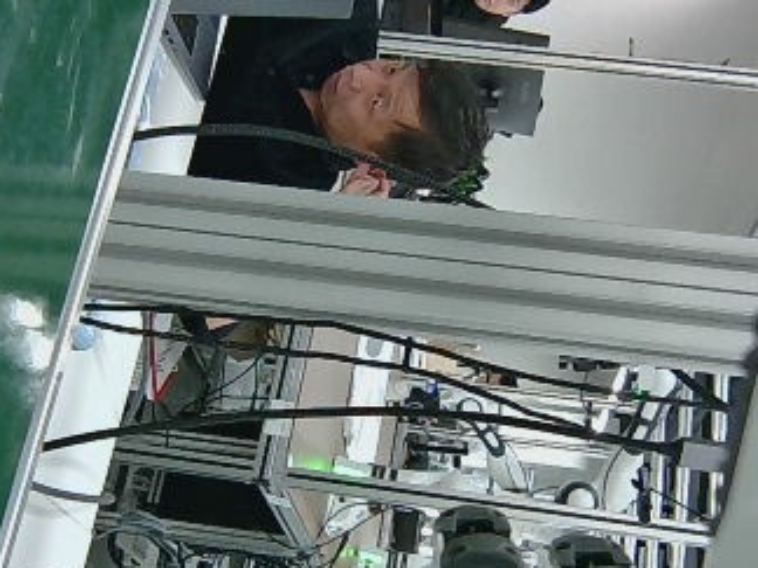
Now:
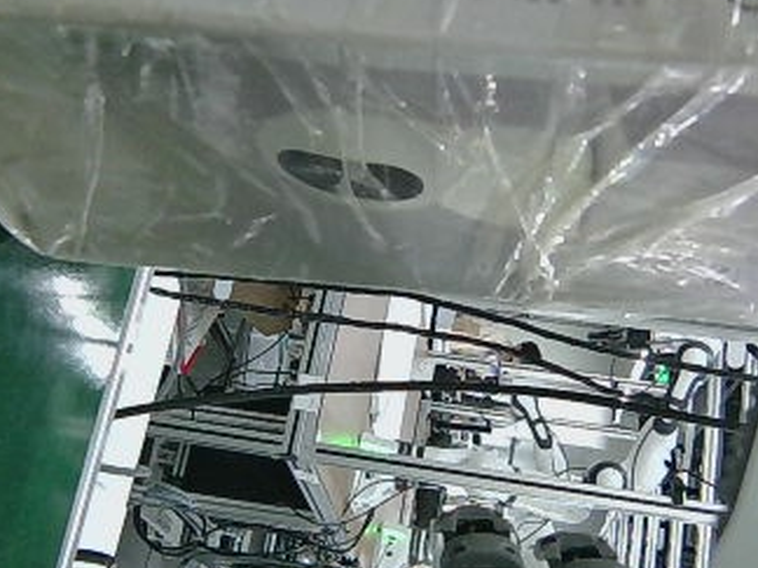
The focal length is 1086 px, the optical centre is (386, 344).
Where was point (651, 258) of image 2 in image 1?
moved
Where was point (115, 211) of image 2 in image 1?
moved
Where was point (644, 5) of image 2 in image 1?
moved
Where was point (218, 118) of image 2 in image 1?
moved
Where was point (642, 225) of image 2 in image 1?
moved
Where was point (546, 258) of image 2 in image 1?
moved
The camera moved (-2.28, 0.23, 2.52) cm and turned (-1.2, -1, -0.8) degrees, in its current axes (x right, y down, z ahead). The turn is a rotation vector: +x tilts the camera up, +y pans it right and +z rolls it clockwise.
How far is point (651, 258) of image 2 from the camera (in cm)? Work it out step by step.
Same point in image 1: it moved, so can't triangulate
Estimated depth ≈ 19.1 cm
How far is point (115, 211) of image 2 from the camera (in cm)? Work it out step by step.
Same point in image 1: it moved, so can't triangulate
Estimated depth ≈ 21.3 cm
